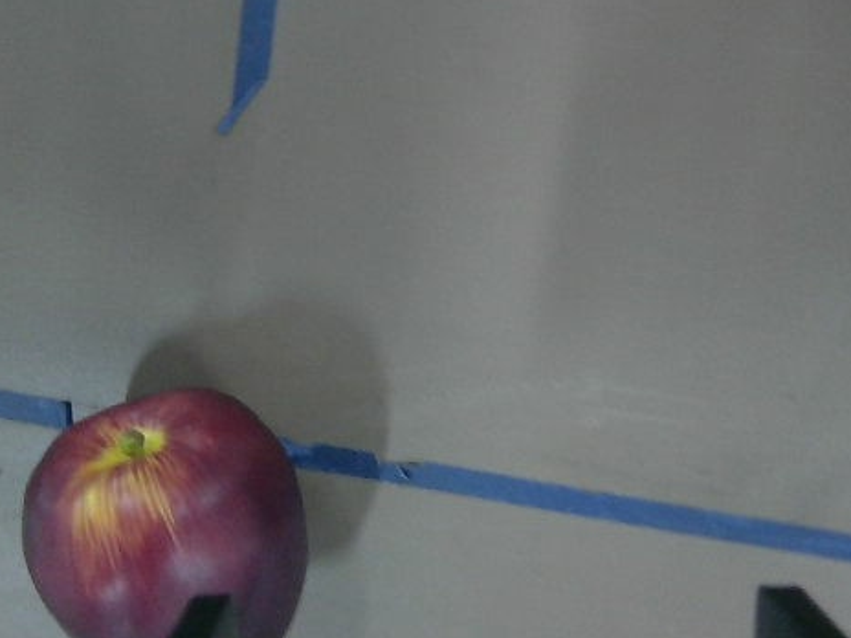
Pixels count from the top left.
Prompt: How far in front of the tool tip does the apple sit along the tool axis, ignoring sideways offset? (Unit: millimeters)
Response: 59 millimeters.

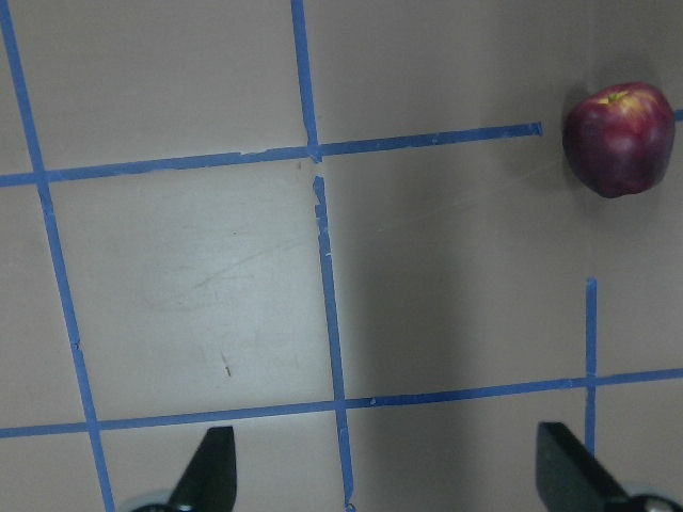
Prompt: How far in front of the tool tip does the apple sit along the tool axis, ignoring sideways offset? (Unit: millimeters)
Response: 220 millimeters.

